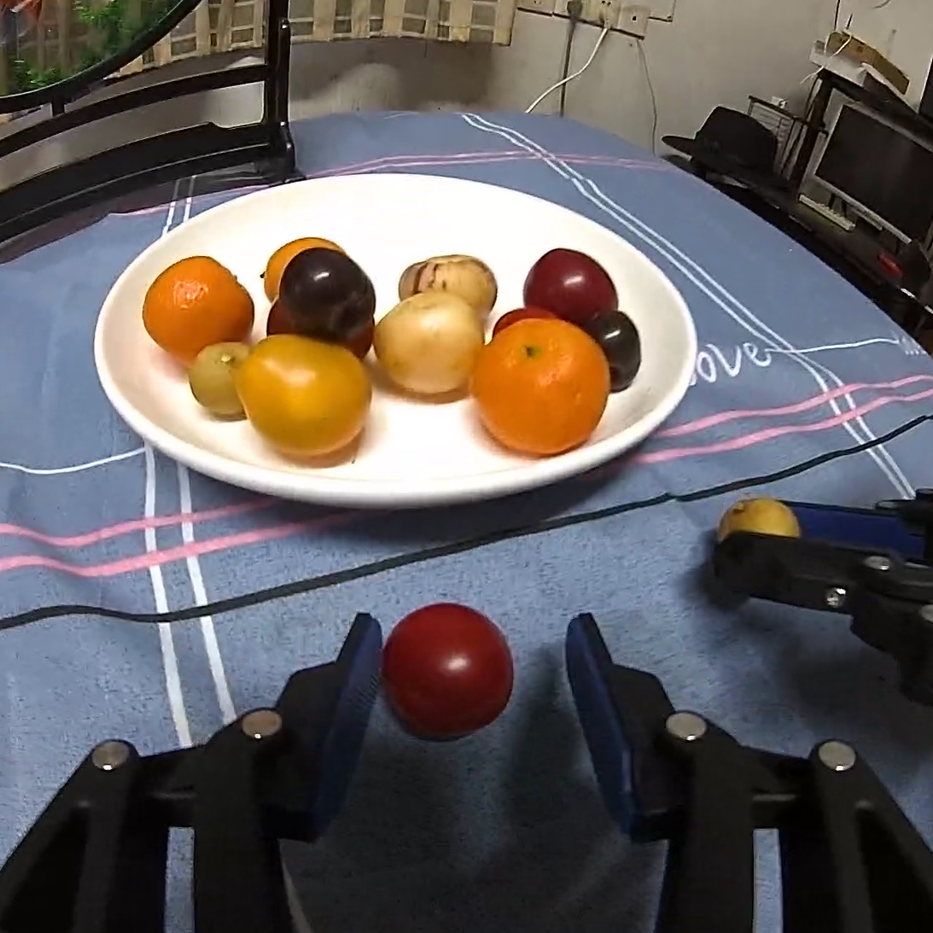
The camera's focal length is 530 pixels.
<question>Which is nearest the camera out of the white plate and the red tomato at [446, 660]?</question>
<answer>the red tomato</answer>
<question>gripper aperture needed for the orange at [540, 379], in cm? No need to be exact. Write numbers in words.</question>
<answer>four centimetres</answer>
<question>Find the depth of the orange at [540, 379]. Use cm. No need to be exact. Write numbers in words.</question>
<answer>fifteen centimetres</answer>
